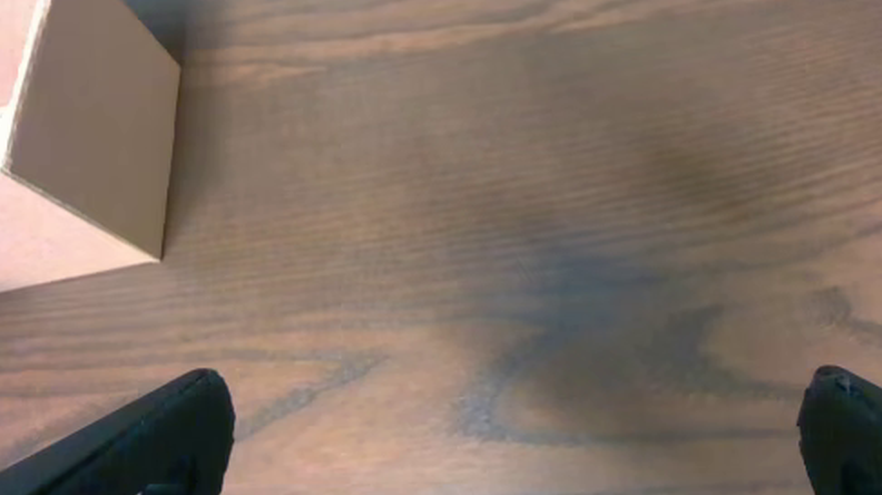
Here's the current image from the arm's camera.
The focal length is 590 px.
The fingertips would draw level with the container at pixel (89, 131) after a forward move of 18.5 centimeters.
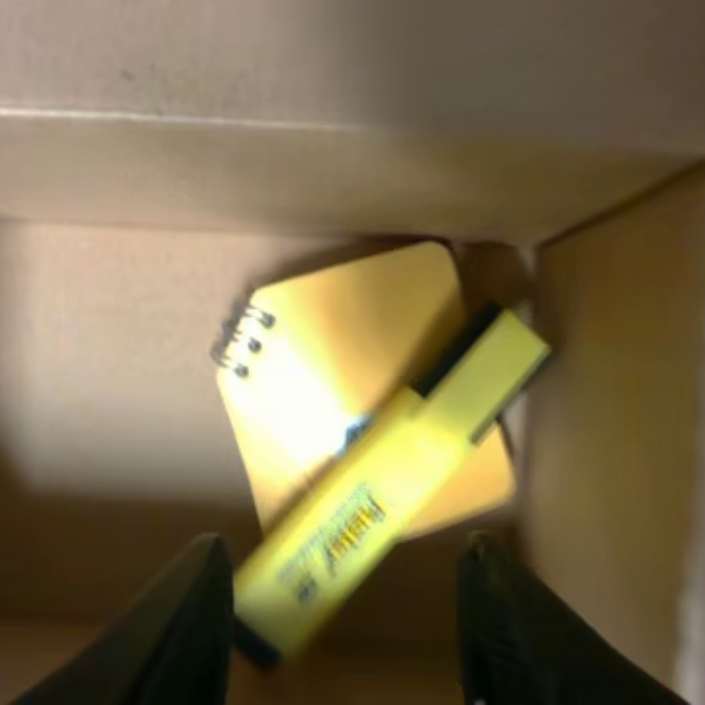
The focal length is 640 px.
The fingertips would draw level with the yellow spiral notepad at pixel (329, 353) after a forward move of 9.3 centimeters.
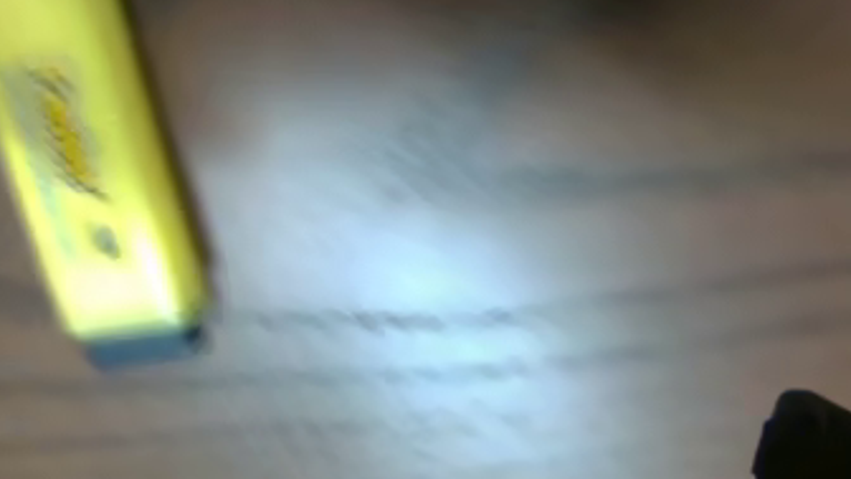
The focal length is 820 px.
The fingertips would draw level with the highlighter at pixel (51, 87) after a forward move of 4.9 centimeters.
